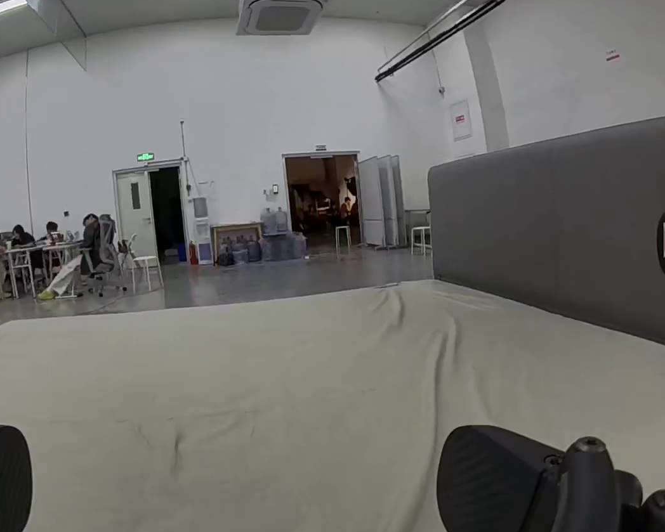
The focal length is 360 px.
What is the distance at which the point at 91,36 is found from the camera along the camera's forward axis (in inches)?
212.92

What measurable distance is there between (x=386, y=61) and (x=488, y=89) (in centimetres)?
235.8

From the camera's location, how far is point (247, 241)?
21.913ft

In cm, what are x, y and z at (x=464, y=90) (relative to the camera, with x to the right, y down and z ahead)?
(317.3, -377.6, 732.9)

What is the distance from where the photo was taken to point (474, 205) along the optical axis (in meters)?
1.34

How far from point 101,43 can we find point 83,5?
3.896 ft

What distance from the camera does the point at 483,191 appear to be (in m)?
1.27

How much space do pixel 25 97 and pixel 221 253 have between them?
5.58 m

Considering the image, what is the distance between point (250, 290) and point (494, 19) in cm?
774.1

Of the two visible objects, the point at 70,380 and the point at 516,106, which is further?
the point at 516,106

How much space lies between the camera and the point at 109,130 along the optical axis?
5858 mm

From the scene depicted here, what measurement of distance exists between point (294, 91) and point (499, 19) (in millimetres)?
4979

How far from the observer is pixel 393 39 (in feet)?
24.26

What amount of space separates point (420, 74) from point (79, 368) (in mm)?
8960

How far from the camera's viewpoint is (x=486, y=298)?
1.24 meters

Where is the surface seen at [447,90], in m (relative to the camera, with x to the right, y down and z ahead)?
(2.936, -4.040, 7.852)

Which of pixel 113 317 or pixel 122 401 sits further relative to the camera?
pixel 113 317

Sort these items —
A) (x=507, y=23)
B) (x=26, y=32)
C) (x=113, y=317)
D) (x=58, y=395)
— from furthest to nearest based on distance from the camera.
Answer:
(x=507, y=23)
(x=26, y=32)
(x=113, y=317)
(x=58, y=395)

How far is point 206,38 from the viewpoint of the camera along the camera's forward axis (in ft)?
20.46

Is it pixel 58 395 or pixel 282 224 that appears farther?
pixel 282 224

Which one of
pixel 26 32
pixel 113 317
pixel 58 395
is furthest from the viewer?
pixel 26 32

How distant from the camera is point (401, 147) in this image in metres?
7.80

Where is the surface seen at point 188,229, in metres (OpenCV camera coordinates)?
(-2.772, -0.717, 6.567)
